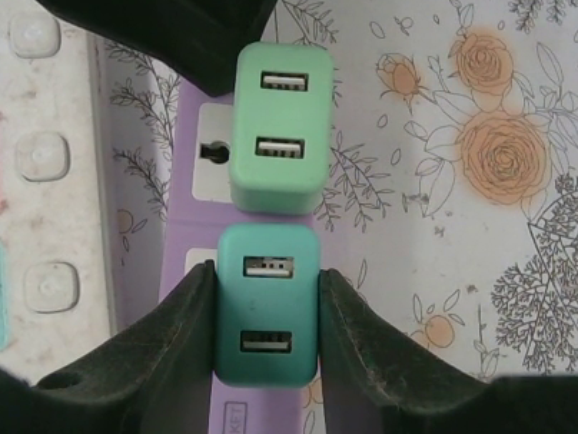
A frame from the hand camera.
Direction in the image for moving the light green plug near (281, 128) to the teal plug near (268, 302)? Choose up or down.
A: up B: down

B

Does the light green plug near (281, 128) measure under 5 cm across?
A: No B: Yes

B

